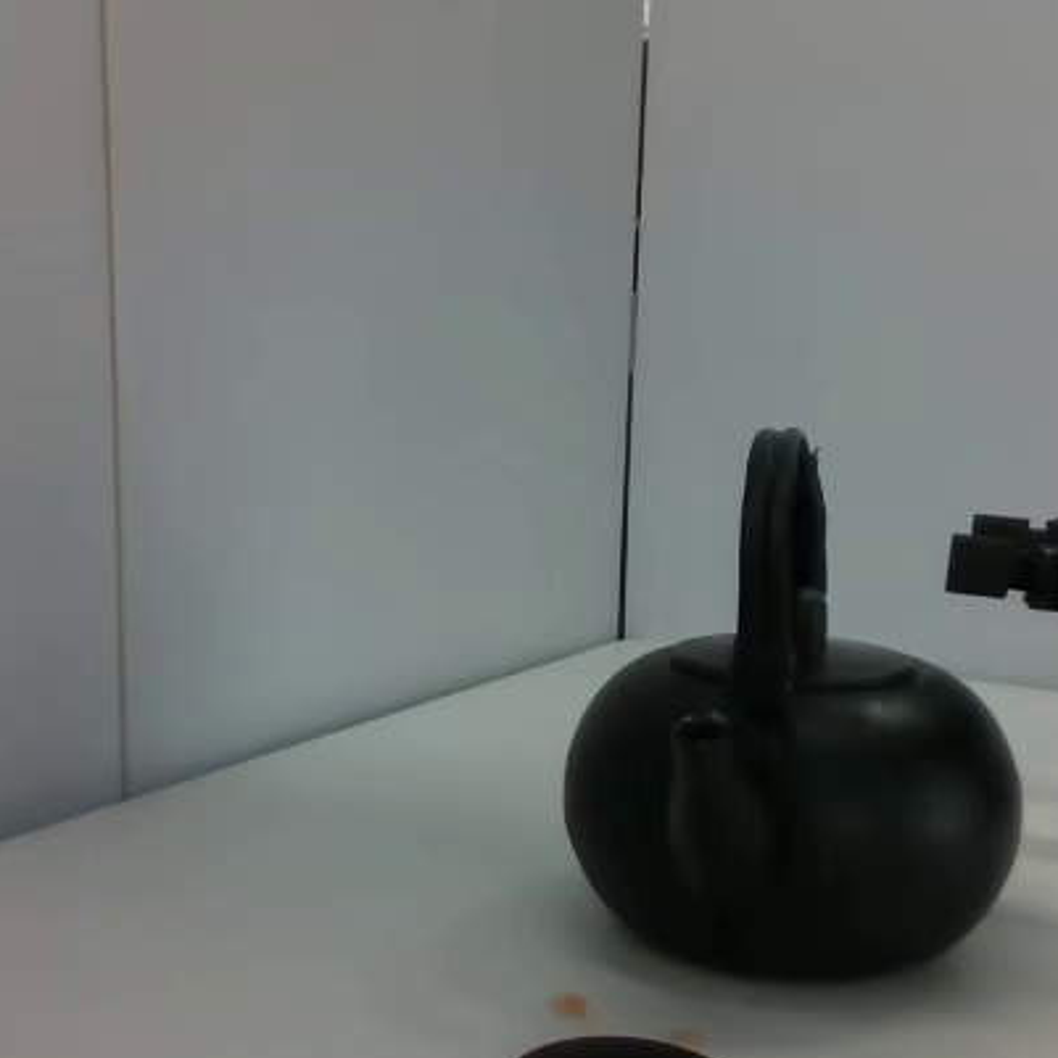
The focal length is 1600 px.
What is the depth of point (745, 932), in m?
0.453
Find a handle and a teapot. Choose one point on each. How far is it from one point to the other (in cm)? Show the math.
Handle: pixel (777, 645), depth ≈ 44.9 cm
Teapot: pixel (795, 803), depth ≈ 44.1 cm
Gap across the image ≈ 4.3 cm
Depth gap = 44.9 - 44.1 = 0.8 cm
Straight-line distance = sqrt(gap across the image^2 + depth gap^2) = sqrt(4.3^2 + 0.8^2) = 4.4 cm
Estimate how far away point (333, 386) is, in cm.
72.5
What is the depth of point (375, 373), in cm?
74.9
